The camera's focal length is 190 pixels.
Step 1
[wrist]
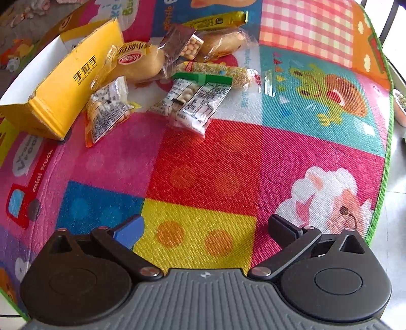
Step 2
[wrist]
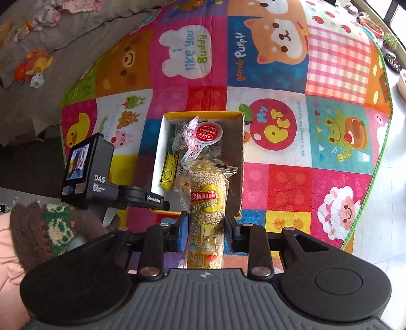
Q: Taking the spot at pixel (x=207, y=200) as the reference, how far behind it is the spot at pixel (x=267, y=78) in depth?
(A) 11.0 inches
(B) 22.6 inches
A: A
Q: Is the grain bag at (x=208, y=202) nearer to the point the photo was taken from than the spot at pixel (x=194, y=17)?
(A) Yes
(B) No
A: A
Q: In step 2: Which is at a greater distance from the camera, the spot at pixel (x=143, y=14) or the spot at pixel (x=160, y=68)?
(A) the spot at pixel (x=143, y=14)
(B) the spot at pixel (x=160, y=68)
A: A
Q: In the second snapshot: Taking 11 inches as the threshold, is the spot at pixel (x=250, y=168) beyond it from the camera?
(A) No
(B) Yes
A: B
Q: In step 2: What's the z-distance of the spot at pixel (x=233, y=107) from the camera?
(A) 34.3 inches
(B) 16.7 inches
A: B
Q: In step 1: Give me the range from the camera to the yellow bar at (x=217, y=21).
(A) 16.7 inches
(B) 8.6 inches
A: B
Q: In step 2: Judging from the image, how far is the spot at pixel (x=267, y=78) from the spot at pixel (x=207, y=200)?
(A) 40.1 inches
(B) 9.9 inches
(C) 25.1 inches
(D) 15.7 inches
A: D
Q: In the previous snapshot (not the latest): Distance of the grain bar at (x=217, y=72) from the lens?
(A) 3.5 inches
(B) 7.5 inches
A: B
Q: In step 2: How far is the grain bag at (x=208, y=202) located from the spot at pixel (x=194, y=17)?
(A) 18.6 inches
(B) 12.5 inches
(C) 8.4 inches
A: A
